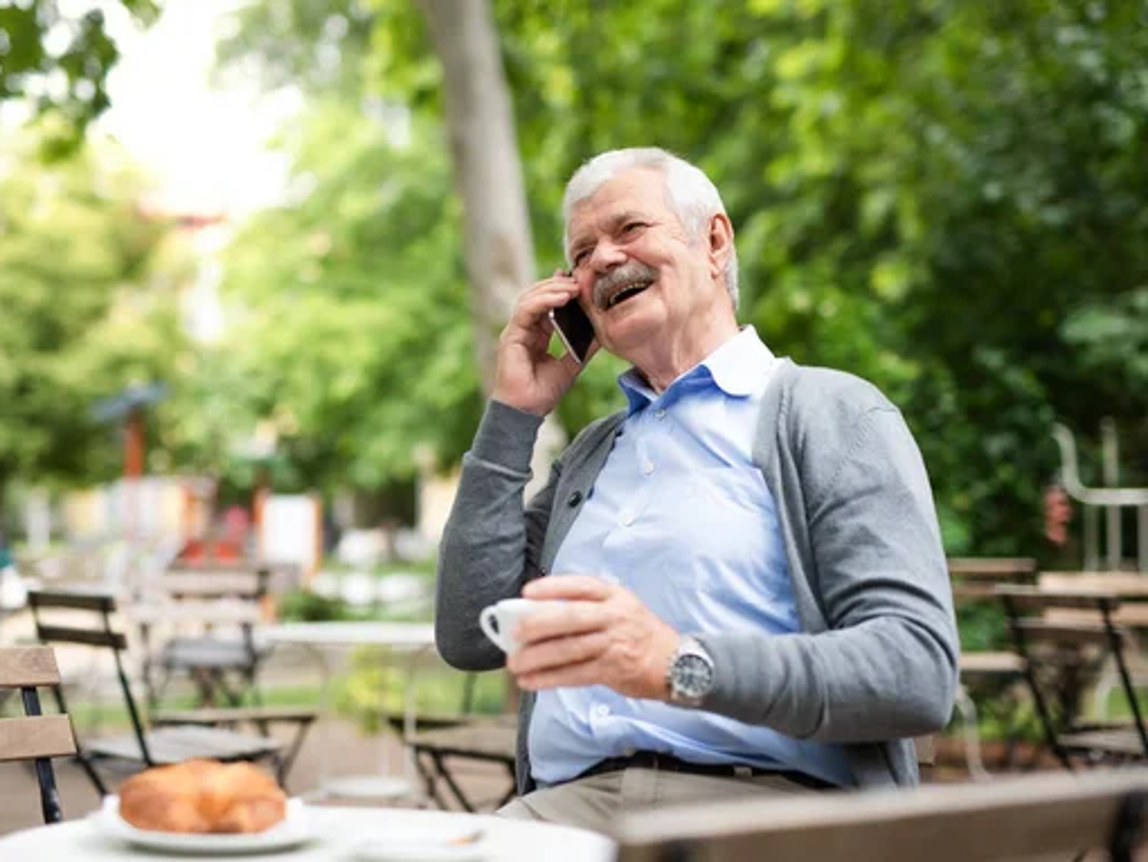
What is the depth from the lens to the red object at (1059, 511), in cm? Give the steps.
Edges: (1057, 484), (1057, 546)
Actual size across the view ≈ 39.2 cm
Apparent size = 546 − 484 = 62 px
Focal length ≈ 1720 px
Distance from the camera = focal length × actual size ÷ apparent size = 1720 × 39.2 ÷ 62 = 1087.5 cm
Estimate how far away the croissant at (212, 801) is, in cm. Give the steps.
Edges: (117, 796), (286, 796)
Actual size across the view ≈ 19.0 cm
Apparent size = 286 − 117 = 169 px
Distance from the camera = focal length × actual size ÷ apparent size = 1720 × 19.0 ÷ 169 = 193.4 cm
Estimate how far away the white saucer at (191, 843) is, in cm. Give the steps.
Edges: (94, 823), (317, 828)
Actual size across the view ≈ 24.7 cm
Apparent size = √((317 − 94)² + (828 − 823)²) = 223 px
Distance from the camera = focal length × actual size ÷ apparent size = 1720 × 24.7 ÷ 223 = 190.5 cm
